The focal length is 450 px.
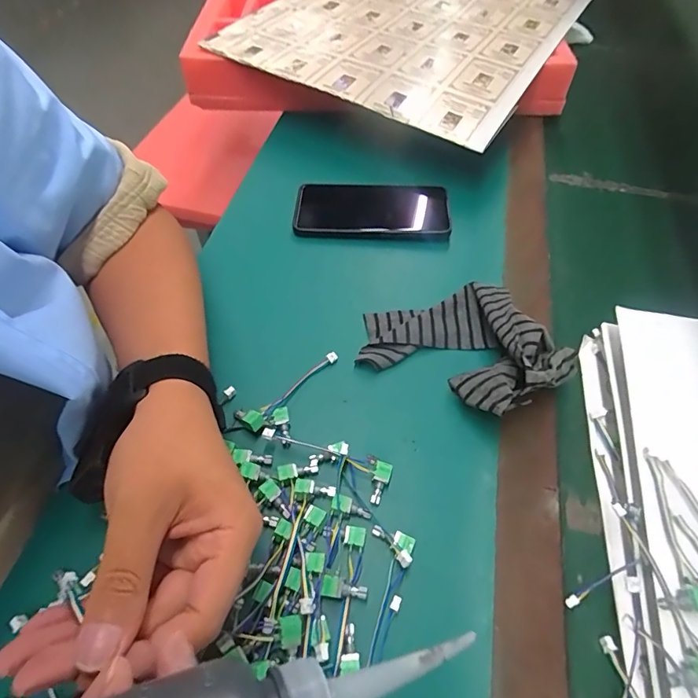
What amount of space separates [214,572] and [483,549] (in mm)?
182

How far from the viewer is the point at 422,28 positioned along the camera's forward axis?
60.5 cm

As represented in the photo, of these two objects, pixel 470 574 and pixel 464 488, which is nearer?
pixel 470 574

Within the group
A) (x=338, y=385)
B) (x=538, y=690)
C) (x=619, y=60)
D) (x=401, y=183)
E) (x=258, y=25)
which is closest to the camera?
(x=538, y=690)

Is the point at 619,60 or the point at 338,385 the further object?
the point at 619,60

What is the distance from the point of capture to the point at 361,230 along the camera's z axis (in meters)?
0.463

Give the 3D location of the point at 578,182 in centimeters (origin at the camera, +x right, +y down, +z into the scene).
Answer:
(28.6, -20.7, 55.5)

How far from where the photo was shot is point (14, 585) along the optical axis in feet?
0.900

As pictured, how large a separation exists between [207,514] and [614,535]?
275mm

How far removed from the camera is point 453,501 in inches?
12.48

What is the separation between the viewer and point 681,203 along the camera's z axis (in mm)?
550

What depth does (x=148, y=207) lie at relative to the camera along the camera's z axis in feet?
1.217

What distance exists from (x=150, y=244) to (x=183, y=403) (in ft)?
0.559

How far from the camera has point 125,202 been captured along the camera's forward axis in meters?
0.346

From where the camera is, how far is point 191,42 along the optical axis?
0.561 metres

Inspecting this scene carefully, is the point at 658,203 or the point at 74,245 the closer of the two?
the point at 74,245

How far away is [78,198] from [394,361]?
26.5 centimetres

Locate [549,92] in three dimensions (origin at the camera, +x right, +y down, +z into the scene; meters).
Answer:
(0.265, -0.340, 0.591)

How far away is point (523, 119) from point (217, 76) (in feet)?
1.350

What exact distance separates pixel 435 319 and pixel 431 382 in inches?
2.49

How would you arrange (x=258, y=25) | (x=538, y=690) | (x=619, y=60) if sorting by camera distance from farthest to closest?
(x=619, y=60)
(x=258, y=25)
(x=538, y=690)

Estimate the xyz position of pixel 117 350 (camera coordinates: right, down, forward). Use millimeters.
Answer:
(-175, 1, 336)

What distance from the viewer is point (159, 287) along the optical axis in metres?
0.353
